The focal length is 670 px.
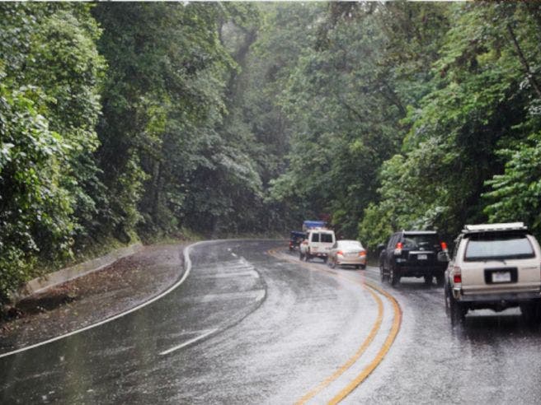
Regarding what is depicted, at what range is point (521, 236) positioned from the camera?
12140 mm

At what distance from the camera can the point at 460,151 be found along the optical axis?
1016 inches

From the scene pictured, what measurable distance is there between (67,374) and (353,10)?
1674 cm

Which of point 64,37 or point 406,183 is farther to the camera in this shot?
point 406,183

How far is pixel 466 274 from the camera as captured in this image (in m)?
11.9

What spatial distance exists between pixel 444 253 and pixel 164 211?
47.4 meters

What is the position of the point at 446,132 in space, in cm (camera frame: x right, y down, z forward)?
(701, -277, 2672)

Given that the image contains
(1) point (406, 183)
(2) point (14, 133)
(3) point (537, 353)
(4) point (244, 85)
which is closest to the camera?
(3) point (537, 353)

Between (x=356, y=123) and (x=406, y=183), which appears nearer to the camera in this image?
(x=406, y=183)

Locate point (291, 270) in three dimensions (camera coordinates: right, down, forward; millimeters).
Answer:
(924, 2980, 29536)

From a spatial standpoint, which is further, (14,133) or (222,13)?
(222,13)

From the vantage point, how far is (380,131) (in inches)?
1699

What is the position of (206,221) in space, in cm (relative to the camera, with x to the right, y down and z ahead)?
(-685, 208, 7243)

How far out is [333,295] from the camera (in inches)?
735

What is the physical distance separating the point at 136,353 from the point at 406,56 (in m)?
18.9

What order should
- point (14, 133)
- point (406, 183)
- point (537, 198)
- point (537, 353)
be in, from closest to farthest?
point (537, 353) → point (14, 133) → point (537, 198) → point (406, 183)

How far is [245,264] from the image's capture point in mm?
33024

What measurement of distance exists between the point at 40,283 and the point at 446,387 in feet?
57.6

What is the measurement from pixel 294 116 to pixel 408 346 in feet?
137

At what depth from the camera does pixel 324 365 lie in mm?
9154

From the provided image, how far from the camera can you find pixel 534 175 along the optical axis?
19.9 meters

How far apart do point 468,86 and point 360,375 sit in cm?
1829

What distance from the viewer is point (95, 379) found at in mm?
8921
